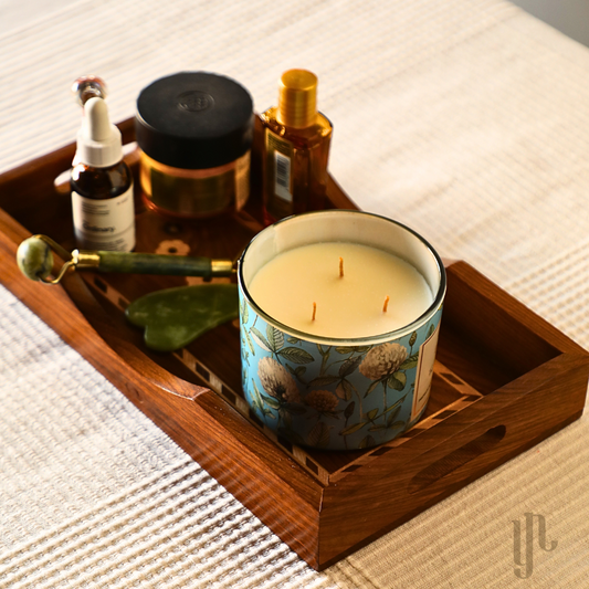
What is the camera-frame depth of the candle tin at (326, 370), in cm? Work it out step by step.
Opposite edges: (338, 209), (338, 450)
Actual size across the line of sight: about 12.5 cm
Apparent size = 450 - 209 = 241 px
Focal length: about 2100 px
Depth = focal length * actual size / apparent size = 2100 * 12.5 / 241 = 108.9 cm
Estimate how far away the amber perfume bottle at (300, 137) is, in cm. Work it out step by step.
Opposite edges: (294, 69), (298, 213)
Actual size across the line of sight: about 8.3 cm
Apparent size = sqrt((298 - 294)^2 + (213 - 69)^2) = 144 px
Depth = focal length * actual size / apparent size = 2100 * 8.3 / 144 = 121.0 cm
